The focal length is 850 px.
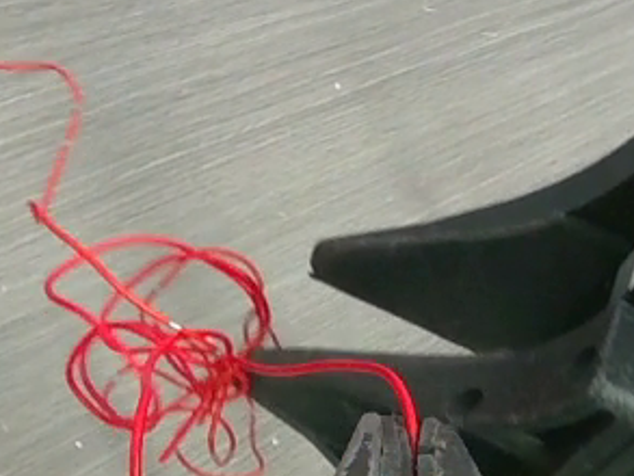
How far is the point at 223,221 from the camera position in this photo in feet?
1.50

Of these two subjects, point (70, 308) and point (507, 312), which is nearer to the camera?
point (507, 312)

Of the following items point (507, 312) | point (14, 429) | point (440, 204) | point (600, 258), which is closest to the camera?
point (600, 258)

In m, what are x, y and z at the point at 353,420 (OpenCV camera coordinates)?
(0.009, 0.046, 0.211)

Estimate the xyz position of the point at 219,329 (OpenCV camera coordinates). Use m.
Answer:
(-0.048, 0.047, 0.439)

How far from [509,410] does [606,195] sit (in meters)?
0.07

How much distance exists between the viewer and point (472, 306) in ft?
0.80

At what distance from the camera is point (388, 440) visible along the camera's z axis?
0.12 m

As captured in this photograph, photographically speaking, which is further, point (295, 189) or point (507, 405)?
point (295, 189)

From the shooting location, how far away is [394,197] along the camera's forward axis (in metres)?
0.51

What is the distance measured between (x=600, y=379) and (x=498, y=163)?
1.379 feet

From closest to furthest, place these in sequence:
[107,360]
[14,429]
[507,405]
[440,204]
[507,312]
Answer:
[507,405] → [507,312] → [14,429] → [107,360] → [440,204]

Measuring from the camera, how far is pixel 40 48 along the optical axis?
0.45 m

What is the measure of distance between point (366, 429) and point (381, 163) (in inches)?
15.30

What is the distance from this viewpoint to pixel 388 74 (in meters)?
0.53

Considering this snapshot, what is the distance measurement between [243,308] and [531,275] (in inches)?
9.53

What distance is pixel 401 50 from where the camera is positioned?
543 millimetres

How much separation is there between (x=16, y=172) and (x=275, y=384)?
249 mm

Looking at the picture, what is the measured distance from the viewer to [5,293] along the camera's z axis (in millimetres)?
403

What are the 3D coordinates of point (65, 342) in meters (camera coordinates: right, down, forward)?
(-0.115, 0.049, 0.407)

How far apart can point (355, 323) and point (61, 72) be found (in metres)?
0.20

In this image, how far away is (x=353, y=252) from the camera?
0.25 metres

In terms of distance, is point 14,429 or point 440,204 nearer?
point 14,429
